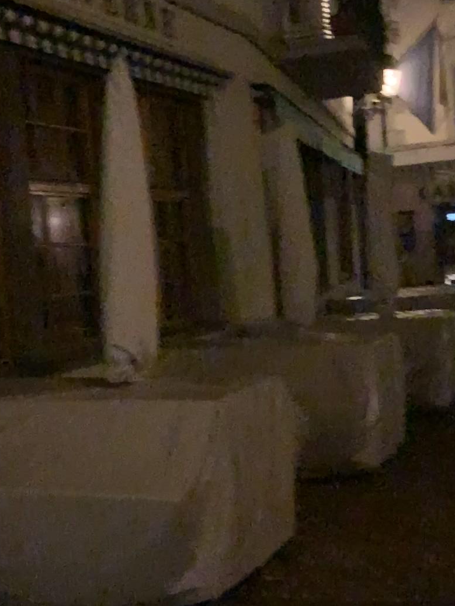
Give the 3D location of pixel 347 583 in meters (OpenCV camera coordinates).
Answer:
(0.54, 1.27, 4.23)

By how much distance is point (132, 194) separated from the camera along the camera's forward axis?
429 cm

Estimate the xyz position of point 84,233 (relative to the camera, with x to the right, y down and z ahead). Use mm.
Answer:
(-660, -321, 4283)

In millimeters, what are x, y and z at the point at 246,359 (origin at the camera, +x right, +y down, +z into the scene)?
(98, 298, 4851)

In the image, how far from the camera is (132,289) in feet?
14.4

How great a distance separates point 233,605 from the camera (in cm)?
399

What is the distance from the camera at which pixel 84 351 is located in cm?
484

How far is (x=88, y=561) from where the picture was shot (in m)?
3.71

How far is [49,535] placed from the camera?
3.75m

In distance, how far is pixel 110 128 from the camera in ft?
13.8

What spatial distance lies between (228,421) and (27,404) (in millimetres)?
960

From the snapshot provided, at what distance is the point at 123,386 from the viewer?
4.22 metres

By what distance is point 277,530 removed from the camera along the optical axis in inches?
179
